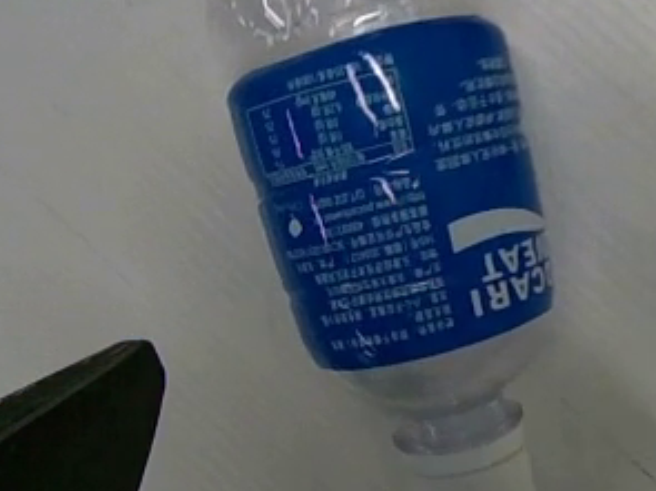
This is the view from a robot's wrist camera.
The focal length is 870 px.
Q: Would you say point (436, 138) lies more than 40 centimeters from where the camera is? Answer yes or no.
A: no
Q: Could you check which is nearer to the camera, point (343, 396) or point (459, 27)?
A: point (459, 27)
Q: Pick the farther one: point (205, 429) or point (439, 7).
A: point (205, 429)
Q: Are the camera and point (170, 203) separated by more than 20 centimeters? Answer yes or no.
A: yes
